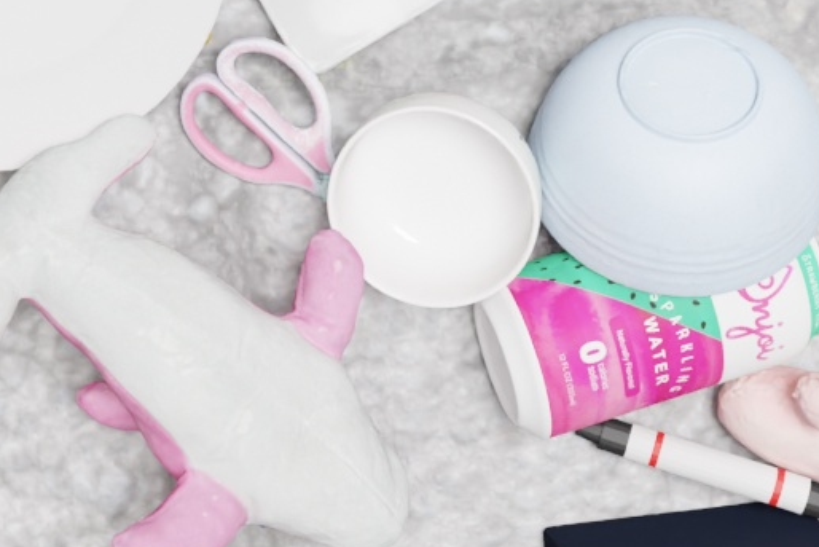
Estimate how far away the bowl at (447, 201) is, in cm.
72.3
